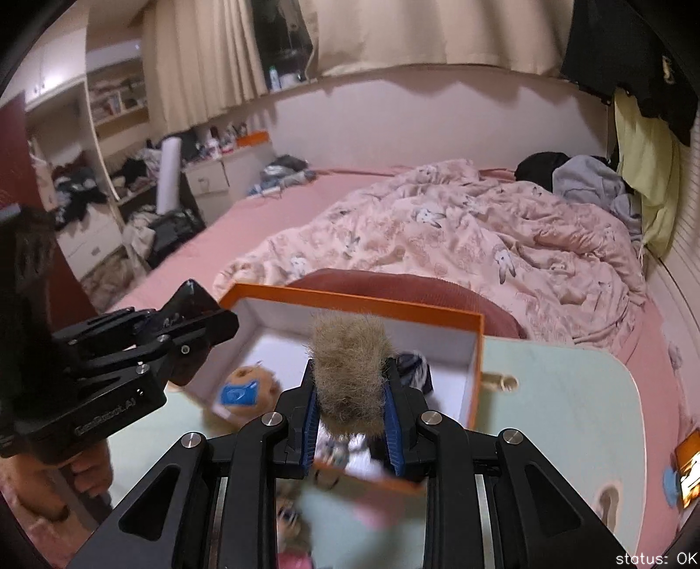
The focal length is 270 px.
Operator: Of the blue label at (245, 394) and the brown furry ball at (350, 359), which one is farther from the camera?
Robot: The blue label.
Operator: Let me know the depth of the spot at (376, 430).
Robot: 0.105 metres.
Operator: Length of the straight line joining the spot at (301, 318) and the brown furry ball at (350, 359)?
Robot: 0.164 metres.
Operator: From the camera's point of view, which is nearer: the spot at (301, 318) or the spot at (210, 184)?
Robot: The spot at (301, 318).
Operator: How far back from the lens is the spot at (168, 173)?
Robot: 1.280 metres.
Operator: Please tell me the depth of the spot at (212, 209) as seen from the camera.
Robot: 1.429 metres.
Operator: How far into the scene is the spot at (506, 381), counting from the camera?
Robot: 0.200 metres.
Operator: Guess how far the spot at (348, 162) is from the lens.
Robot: 1.360 metres.
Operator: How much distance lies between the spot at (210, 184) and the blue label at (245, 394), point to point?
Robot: 1.499 metres.
